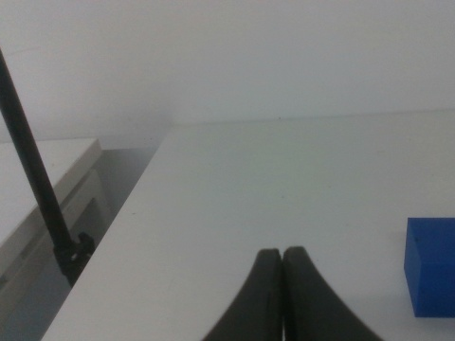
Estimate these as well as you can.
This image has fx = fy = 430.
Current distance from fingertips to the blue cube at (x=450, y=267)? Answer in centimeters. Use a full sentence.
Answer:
The blue cube at (x=450, y=267) lies roughly 19.7 centimeters from the fingertips.
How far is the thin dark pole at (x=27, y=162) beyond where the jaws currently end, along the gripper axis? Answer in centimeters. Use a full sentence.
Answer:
For the fingertips to be even with the thin dark pole at (x=27, y=162), the arm must advance 28.7 centimeters.
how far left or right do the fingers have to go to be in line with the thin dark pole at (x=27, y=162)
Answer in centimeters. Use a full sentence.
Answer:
Compared with the fingertips, the thin dark pole at (x=27, y=162) sits off to the side by 23.8 centimeters left.
